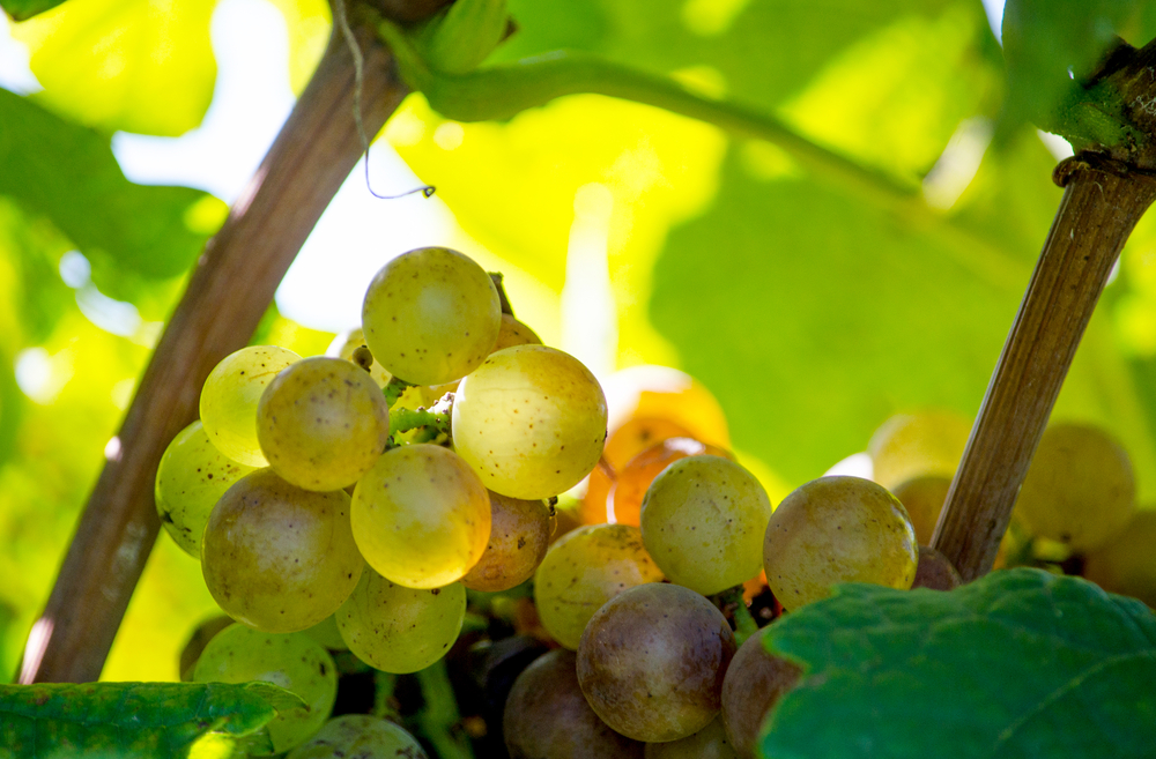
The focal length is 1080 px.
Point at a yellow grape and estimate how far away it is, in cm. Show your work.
Position in the image: (279, 553)
Edges: (214, 507), (343, 600)
Size in pixels = √((343 - 214)² + (600 - 507)²) = 159 px
True size ≈ 1.5 cm
Distance = focal length × true size / size in pixels = 1080 × 1.5 / 159 = 10.2 cm
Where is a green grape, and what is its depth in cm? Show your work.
Position in the image: (530, 422)
Edges: (457, 394), (601, 448)
Size in pixels = √((601 - 457)² + (448 - 394)²) = 154 px
True size ≈ 1.5 cm
Distance = focal length × true size / size in pixels = 1080 × 1.5 / 154 = 10.5 cm
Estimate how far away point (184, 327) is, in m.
0.132
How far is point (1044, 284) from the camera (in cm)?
11.4
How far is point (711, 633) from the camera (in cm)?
10.5
